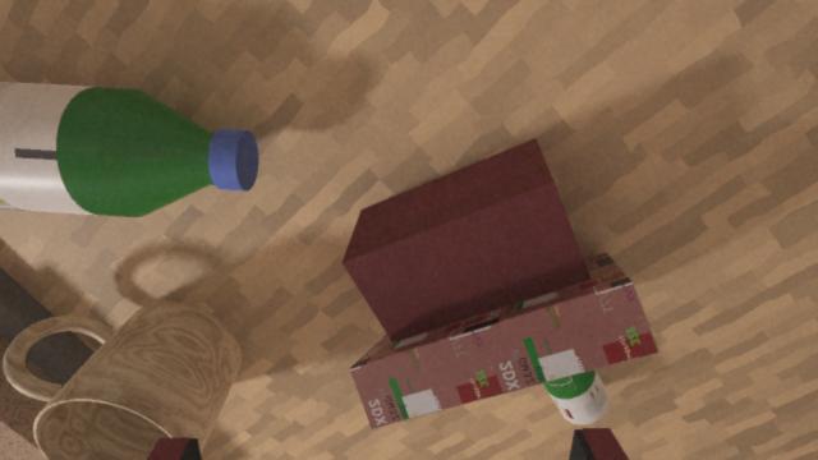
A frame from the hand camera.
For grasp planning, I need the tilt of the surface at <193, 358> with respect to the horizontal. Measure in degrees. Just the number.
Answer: 88
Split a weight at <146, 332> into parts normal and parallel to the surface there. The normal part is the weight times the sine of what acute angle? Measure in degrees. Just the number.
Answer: 2
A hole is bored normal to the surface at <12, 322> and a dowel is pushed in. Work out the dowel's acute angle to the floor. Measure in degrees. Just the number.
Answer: 89
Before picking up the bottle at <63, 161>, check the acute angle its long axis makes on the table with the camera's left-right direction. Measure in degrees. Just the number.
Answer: 2
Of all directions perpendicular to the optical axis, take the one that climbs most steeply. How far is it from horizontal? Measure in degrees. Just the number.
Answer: 30
